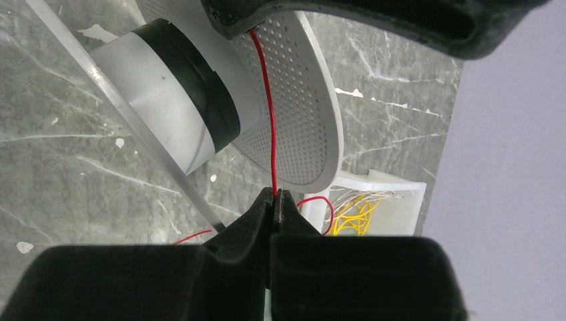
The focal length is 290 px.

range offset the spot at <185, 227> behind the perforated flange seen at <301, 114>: 16.1 centimetres.
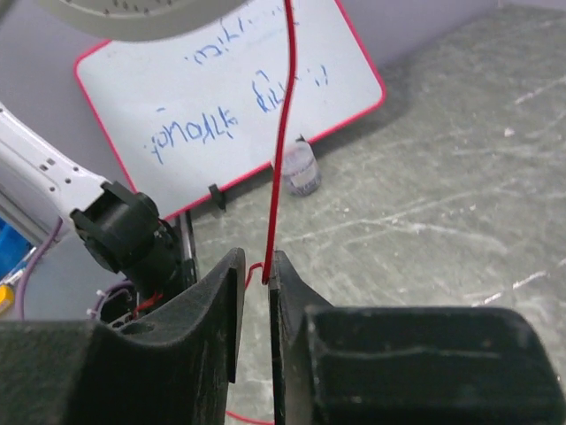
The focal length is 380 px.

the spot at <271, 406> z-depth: 34.5 centimetres.
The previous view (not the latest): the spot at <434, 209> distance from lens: 60.1 centimetres.
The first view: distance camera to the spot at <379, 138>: 45.7 centimetres.
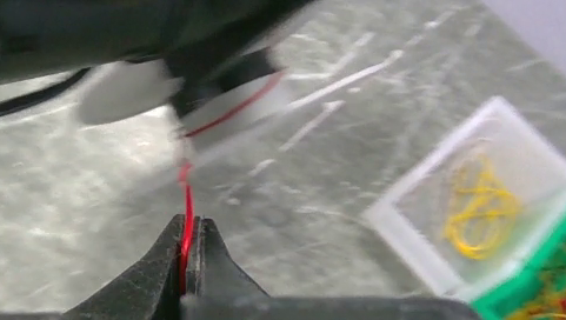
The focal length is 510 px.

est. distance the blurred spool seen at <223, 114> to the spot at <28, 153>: 25.5 centimetres.
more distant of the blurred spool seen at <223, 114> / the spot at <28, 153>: The spot at <28, 153>.
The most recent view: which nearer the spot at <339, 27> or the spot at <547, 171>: The spot at <547, 171>.
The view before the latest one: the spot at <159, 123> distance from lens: 59.7 centimetres.
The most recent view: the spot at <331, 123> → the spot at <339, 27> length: 13.3 centimetres.
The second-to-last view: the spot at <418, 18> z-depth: 73.4 centimetres.
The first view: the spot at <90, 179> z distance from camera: 24.3 centimetres.
